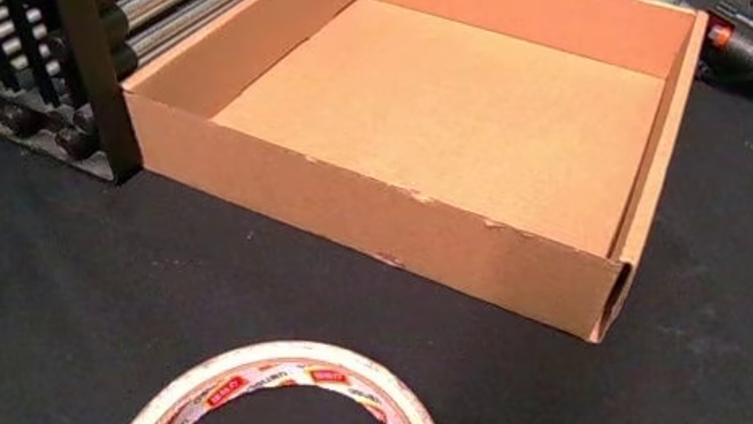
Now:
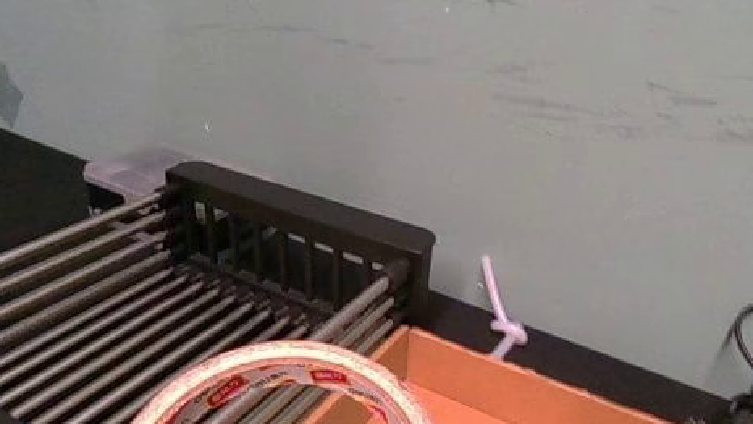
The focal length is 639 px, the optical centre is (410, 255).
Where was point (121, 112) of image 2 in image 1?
out of view
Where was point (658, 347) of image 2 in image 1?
out of view
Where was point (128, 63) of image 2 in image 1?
out of view
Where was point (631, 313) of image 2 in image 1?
out of view
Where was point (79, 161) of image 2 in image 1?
out of view
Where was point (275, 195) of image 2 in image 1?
out of view
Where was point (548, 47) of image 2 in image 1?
out of view
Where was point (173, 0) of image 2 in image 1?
out of view
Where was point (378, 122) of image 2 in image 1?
out of view
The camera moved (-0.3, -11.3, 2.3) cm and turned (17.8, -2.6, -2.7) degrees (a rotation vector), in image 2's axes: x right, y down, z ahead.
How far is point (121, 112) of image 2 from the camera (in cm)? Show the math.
Match in image 1: out of view, so can't triangulate
Estimated depth ≈ 64.9 cm
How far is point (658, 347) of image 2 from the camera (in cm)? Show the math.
Match in image 1: out of view, so can't triangulate
Estimated depth ≈ 43.4 cm
